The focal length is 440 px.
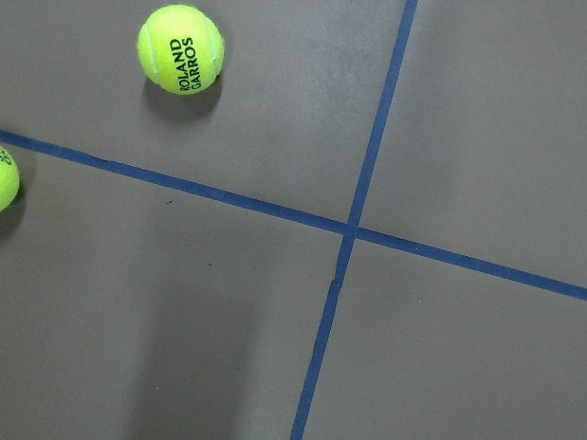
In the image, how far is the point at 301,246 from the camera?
1.243 ft

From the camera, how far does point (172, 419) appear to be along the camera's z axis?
0.367 metres

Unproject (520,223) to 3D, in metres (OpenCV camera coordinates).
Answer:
(0.196, 0.003, 0.379)

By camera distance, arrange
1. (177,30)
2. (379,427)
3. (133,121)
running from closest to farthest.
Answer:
(177,30) → (379,427) → (133,121)

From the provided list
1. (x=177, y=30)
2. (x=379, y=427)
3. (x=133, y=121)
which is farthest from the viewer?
(x=133, y=121)

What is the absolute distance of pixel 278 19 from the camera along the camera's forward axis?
0.396 metres

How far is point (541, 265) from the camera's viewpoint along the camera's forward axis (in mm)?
376

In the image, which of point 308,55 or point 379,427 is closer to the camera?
point 379,427

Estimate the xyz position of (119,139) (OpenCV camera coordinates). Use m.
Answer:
(-0.154, -0.071, 0.388)

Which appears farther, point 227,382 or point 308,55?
point 308,55

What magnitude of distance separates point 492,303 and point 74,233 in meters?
0.365

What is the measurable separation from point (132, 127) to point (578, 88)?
39.9cm

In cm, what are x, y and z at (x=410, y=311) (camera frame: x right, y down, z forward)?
(9.9, 7.8, 37.3)

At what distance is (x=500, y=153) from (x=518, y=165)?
0.019 metres

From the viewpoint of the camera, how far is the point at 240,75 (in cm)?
39.2

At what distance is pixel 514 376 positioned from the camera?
0.367m

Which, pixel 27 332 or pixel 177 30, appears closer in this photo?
pixel 177 30

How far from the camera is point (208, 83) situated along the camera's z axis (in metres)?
0.361

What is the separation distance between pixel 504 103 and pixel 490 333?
0.201 meters

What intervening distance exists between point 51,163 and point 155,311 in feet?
0.526

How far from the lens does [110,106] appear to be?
15.40 inches

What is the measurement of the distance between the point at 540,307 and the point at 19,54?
51.1 centimetres

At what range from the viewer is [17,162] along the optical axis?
15.27 inches
